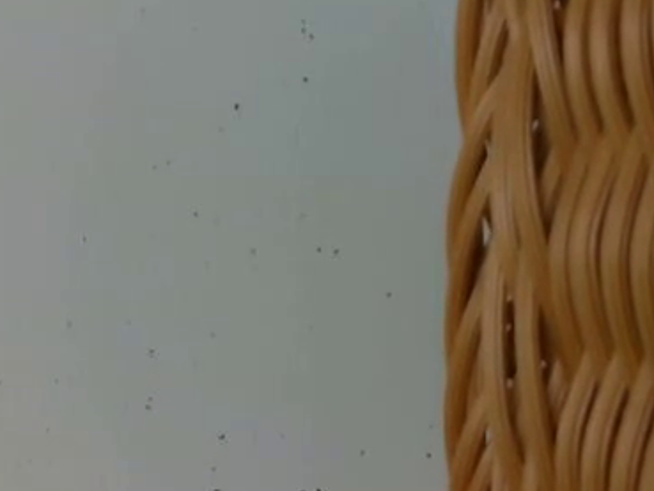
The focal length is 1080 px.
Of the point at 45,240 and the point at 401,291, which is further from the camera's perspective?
the point at 401,291

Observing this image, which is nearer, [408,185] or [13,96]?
[13,96]

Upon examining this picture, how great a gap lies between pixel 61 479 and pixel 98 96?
0.271ft

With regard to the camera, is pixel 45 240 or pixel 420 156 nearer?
pixel 45 240

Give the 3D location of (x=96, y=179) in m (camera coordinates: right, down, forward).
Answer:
(-0.050, -0.014, 0.234)

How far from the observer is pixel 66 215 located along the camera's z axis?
0.23 meters

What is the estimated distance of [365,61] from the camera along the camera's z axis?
26.6 centimetres

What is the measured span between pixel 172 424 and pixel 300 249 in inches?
2.01

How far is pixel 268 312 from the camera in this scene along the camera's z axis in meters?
0.25

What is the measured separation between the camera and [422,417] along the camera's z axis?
0.27 metres

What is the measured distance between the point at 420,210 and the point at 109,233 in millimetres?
79

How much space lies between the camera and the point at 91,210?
9.18 inches

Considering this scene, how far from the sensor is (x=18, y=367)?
223mm

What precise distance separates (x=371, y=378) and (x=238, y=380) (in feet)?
0.11

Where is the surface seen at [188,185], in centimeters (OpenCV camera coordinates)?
(-3.1, -1.4, 24.4)

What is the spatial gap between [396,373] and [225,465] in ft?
0.16

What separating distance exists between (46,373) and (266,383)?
51 millimetres

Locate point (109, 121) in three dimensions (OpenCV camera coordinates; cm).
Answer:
(-4.7, -2.7, 23.7)

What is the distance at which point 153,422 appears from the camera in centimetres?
23.6

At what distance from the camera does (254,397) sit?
0.811 feet

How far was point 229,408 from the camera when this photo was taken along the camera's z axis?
0.801 ft
